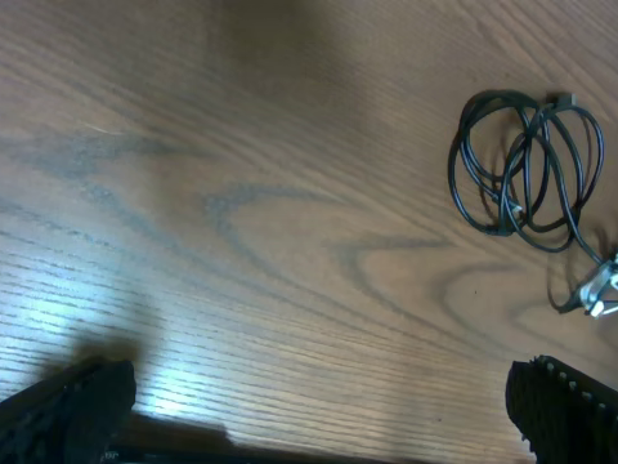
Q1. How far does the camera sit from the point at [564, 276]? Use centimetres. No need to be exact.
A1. 42 centimetres

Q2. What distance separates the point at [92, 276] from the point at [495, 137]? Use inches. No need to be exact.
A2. 14 inches

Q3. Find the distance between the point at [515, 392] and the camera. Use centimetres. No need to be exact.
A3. 9 centimetres

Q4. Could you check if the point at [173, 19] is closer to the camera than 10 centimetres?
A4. Nope

